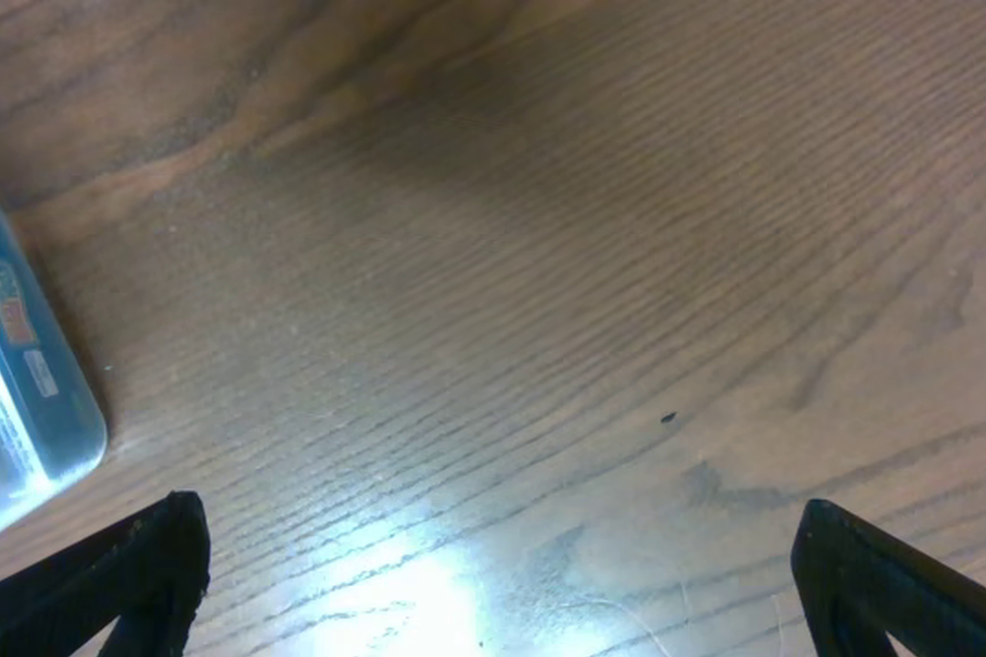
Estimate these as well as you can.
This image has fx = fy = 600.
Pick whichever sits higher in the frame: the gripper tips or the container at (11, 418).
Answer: the container at (11, 418)
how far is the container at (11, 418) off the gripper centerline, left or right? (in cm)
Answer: 15.3 cm left
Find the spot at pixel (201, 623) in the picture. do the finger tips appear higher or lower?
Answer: higher
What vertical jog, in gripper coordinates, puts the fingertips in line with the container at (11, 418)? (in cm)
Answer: 3.1 cm down
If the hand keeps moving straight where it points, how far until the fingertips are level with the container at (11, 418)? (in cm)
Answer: about 8.2 cm
